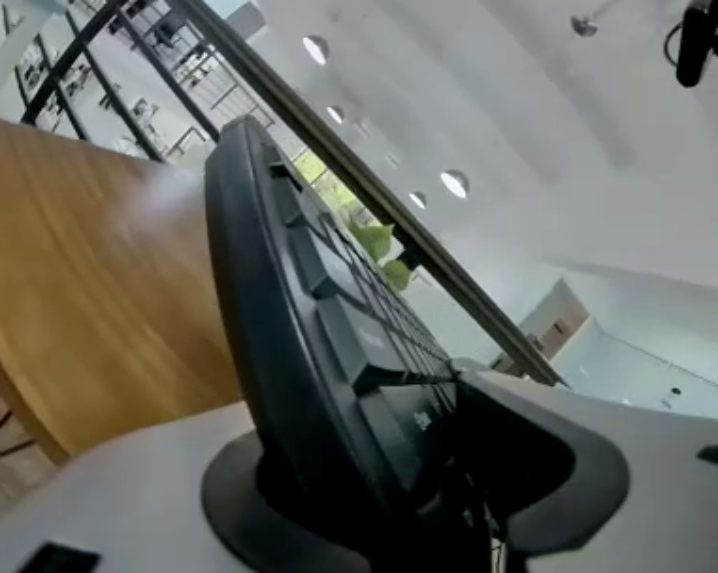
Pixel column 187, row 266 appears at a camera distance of 32.4 centimetres.
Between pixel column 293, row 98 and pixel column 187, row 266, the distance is 56.2 centimetres.
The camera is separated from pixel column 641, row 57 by 120.3 centimetres.
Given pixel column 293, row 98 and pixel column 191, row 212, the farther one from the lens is pixel column 293, row 98.
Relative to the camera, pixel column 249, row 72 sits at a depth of 64.1 centimetres.
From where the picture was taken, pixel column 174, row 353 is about 22.4 centimetres away.
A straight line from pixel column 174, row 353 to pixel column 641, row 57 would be 338.4 centimetres long.
